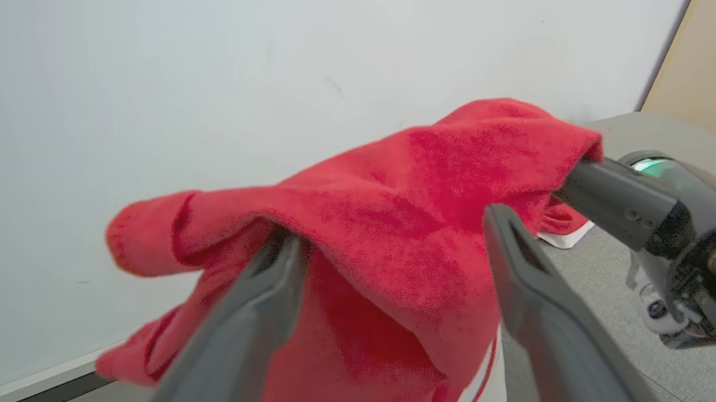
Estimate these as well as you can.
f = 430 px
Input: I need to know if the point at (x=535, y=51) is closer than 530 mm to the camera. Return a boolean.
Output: false
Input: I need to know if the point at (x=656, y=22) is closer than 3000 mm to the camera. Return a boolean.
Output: true
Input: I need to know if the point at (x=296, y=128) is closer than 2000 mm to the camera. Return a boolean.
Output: true
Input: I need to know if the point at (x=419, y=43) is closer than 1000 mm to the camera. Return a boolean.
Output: true
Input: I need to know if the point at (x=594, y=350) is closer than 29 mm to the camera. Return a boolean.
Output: false
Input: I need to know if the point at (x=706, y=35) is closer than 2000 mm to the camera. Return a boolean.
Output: true
